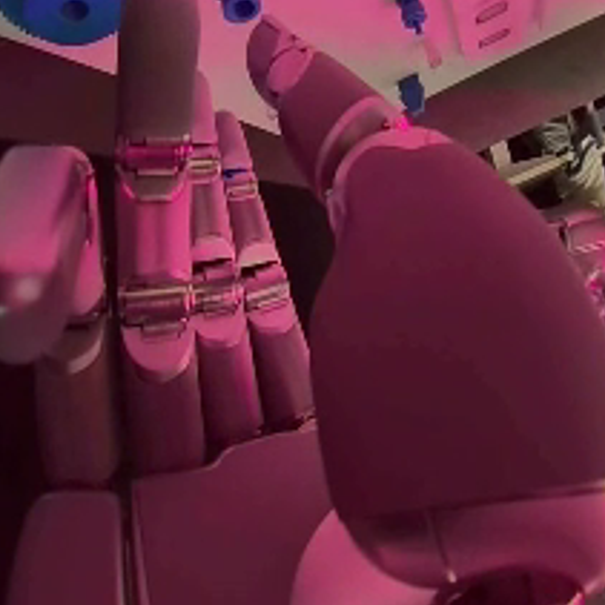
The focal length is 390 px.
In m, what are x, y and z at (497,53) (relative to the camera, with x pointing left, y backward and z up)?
(-0.157, -0.253, 0.155)

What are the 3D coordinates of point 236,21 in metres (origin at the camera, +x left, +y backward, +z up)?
(0.026, -0.128, 0.084)

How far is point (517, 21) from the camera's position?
0.207m

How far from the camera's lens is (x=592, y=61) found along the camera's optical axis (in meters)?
0.332

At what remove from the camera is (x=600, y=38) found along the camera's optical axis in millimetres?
278

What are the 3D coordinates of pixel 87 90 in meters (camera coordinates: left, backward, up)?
(0.121, -0.180, 0.088)

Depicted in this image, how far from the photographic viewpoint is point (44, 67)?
0.149 m

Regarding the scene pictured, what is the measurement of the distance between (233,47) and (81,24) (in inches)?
3.44

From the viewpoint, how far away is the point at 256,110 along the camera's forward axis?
9.57 inches

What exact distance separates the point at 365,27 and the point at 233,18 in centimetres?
9.7

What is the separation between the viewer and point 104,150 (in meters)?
0.243

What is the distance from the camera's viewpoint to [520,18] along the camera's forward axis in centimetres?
20.4

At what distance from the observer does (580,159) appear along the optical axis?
50.04 inches

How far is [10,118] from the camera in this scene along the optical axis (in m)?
0.172
